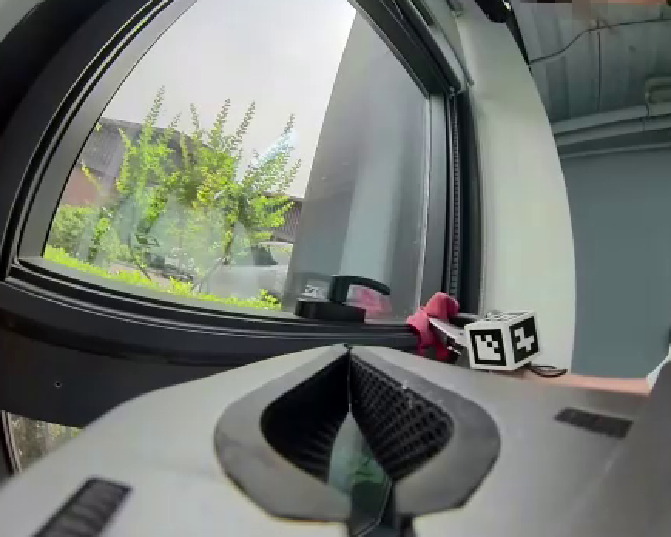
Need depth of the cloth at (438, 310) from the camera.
423 mm, roughly.

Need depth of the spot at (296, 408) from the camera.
79 mm, roughly.

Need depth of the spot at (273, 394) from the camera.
72 mm, roughly.

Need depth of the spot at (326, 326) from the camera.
270 mm, roughly.

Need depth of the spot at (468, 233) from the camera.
542 mm, roughly.

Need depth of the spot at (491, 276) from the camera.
520 mm, roughly.

